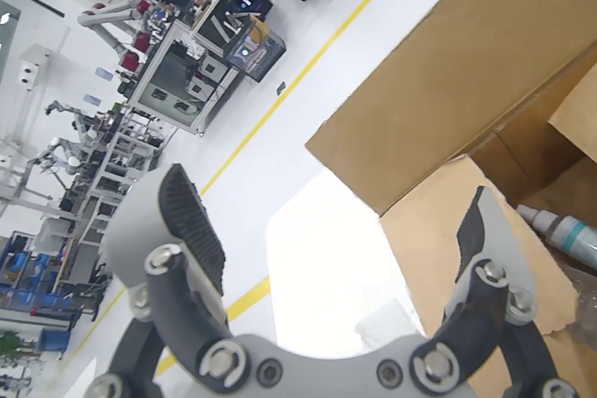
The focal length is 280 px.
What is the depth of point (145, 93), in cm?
310.6
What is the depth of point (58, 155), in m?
3.959
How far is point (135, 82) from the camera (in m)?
3.198
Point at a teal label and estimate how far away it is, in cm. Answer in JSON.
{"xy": [577, 237], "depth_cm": 28.9}
